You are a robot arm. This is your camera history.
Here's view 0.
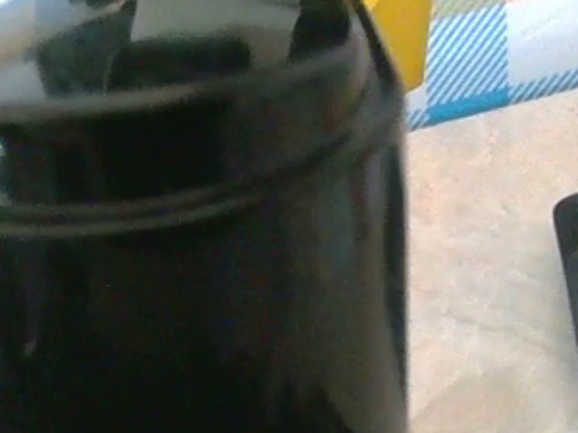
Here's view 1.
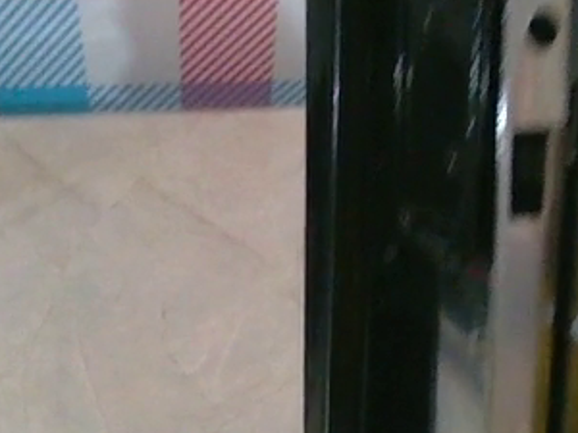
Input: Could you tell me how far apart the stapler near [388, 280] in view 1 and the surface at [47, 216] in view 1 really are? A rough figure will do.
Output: roughly 461 mm
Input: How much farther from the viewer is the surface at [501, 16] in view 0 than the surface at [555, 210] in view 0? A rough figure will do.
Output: roughly 279 mm
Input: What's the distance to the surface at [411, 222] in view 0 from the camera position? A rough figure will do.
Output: roughly 592 mm
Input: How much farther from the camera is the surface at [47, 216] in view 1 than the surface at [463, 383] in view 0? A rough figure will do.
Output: 97 mm
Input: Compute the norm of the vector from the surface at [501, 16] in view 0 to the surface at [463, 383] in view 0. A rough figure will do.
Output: roughly 465 mm
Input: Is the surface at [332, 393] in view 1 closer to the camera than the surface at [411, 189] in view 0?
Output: yes
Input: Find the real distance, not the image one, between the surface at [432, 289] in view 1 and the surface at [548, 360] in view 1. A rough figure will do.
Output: roughly 17 mm
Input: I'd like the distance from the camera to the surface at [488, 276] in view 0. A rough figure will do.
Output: roughly 514 mm
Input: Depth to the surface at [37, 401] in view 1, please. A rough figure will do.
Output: roughly 404 mm
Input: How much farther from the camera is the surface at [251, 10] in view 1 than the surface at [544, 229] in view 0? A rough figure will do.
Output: 134 mm
